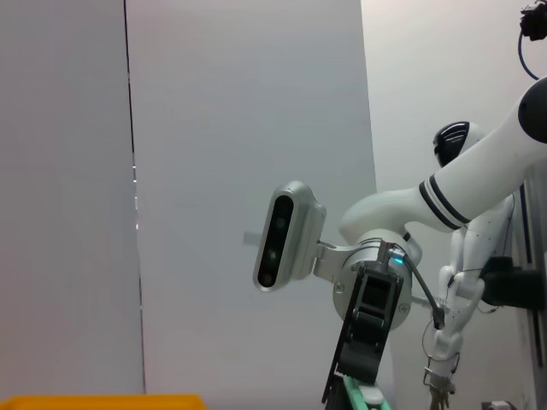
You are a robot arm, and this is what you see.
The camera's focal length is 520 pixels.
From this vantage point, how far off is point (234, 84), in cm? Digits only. 85.8
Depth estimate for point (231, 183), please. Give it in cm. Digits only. 85.3
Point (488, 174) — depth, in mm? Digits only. 523
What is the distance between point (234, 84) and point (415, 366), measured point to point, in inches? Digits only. 70.4
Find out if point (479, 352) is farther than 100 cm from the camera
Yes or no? Yes
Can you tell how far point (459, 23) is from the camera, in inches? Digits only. 92.6
